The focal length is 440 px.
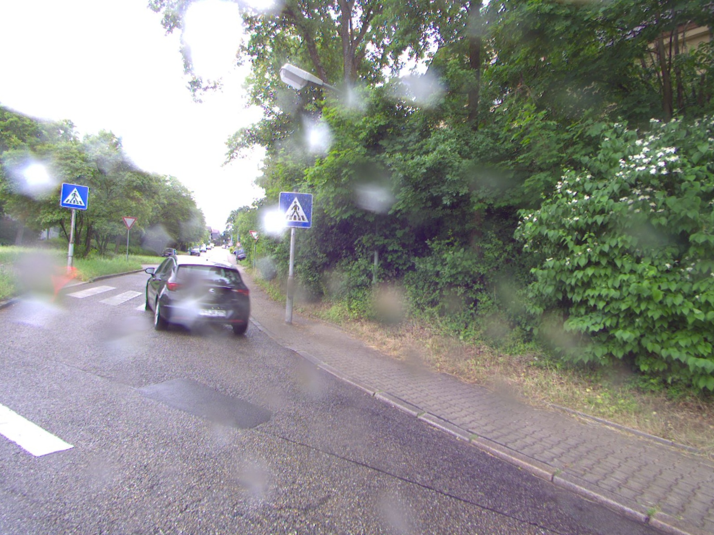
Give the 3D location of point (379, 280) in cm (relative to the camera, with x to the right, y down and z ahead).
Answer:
(55, 31, 1078)

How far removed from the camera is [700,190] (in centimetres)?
522

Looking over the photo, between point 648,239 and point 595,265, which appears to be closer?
point 648,239

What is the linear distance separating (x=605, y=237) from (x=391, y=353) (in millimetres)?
4038

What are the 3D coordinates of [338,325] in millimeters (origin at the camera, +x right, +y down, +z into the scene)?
(-455, 1368, 10736)

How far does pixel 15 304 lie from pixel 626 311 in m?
11.0

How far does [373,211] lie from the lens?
1012 cm

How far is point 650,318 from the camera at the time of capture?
18.2 ft

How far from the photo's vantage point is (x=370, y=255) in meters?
11.3

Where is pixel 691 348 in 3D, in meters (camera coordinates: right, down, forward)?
(3.97, 0.93, 5.35)

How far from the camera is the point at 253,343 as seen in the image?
825cm

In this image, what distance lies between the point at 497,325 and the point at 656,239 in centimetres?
302

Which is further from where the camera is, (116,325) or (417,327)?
(417,327)

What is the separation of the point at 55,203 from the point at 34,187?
130 centimetres

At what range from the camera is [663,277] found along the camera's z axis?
550 cm

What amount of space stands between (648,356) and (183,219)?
220 feet

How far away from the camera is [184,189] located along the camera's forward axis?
217 feet

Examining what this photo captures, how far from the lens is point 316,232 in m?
11.7

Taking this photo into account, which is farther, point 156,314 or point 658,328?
point 156,314

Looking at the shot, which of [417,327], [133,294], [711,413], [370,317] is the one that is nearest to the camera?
[711,413]

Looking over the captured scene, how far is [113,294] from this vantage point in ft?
41.7

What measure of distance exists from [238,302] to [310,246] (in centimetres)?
523

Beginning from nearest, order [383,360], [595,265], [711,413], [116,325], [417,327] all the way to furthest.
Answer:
[711,413] < [595,265] < [383,360] < [116,325] < [417,327]
